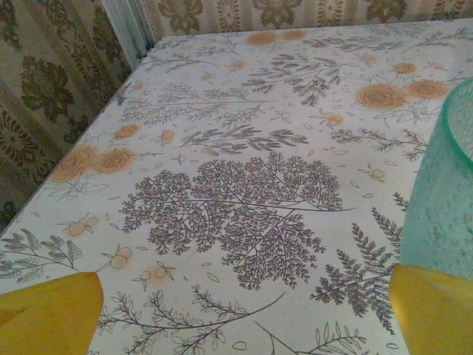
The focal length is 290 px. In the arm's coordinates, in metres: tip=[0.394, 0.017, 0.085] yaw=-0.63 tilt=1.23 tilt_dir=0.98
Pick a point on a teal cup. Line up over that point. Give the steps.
Teal cup: at (443, 192)
Going straight down, the gripper lands at: (261, 341)
Gap right in the image ≈ 0.067 m
Gap up in the image ≈ 0.019 m
Image right, in the arm's axes = (cos(yaw), sin(yaw)) = (cos(-0.63), sin(-0.63)) = (0.808, -0.589)
Image up, in the arm's axes = (-sin(yaw), cos(yaw)) = (0.589, 0.808)
Move = gap right × image right + gap up × image up = 0.067 × (0.808, -0.589) + 0.019 × (0.589, 0.808) = (0.065, -0.024) m
Target = tip + move = (0.394, 0.017) + (0.065, -0.024) = (0.459, -0.007) m
Length of the move = √(0.065² + (-0.024)²) = 0.069 m
Lined up already (within 0.02 m)? 0.069 ≥ 0.02, so no
